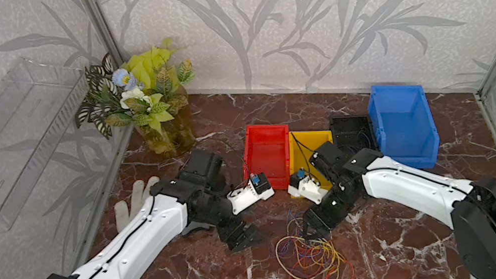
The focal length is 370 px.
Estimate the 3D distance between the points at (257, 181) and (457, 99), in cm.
80.9
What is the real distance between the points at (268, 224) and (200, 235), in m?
0.171
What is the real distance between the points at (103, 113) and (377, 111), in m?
0.703
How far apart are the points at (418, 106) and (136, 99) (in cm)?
78.1
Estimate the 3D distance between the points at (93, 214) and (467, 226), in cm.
94.5
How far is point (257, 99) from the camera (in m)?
1.220
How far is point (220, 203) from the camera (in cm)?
72.0
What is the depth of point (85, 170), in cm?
100.8
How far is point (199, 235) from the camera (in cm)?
92.1
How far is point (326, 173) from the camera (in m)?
0.751
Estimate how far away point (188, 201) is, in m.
0.589
